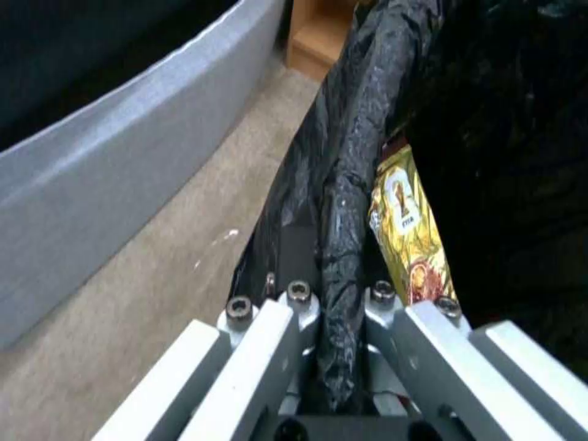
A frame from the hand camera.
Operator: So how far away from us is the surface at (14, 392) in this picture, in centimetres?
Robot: Approx. 36.4 cm
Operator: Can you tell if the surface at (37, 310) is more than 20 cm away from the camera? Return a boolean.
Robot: True
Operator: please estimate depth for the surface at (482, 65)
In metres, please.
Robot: Approx. 0.175 m
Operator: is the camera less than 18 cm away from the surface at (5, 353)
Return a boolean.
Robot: False
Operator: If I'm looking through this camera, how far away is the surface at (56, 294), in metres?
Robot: Approx. 0.403 m
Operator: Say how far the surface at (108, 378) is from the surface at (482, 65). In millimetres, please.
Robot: Approx. 474 mm
